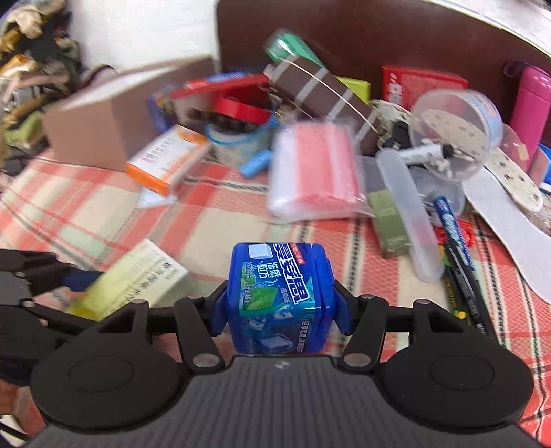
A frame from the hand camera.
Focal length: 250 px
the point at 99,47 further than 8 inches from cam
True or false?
True.
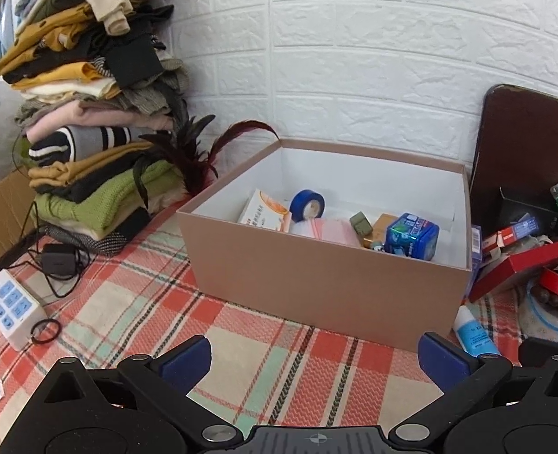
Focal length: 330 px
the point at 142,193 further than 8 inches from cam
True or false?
True.
